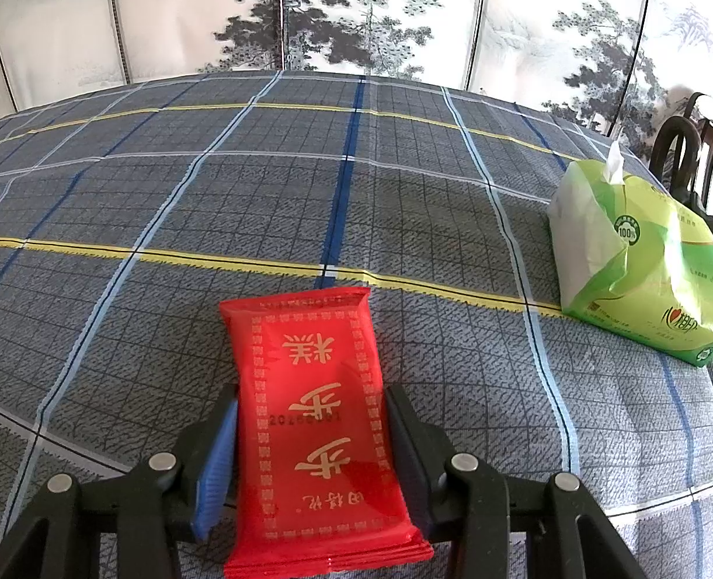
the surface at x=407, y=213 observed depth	20.6 cm
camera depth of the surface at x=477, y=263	18.4 cm
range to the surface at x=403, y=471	8.9 cm
